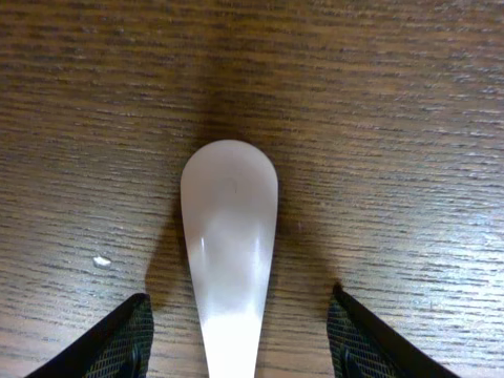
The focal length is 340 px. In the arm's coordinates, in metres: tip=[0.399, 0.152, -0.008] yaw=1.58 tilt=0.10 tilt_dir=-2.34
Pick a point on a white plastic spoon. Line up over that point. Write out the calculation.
White plastic spoon: pixel (229, 242)
Spot straight below the gripper: (239, 310)
Error right in the picture ≈ -0.003 m
Error up in the picture ≈ 0.026 m
Picture right, in the arm's axes = (cos(yaw), sin(yaw)) = (cos(1.58), sin(1.58)) = (-0.009, 1.000)
Picture up, in the arm's axes = (-sin(yaw), cos(yaw)) = (-1.000, -0.009)
Move = error right · picture right + error up · picture up = -0.003 · (-0.009, 1.000) + 0.026 · (-1.000, -0.009) = (-0.026, -0.003) m
New position = tip + move = (0.399, 0.152) + (-0.026, -0.003) = (0.373, 0.149) m
Distance to move = √((-0.026)² + (-0.003)²) = 0.026 m
Lined up already (within 0.02 m)? 0.026 ≥ 0.02, so no
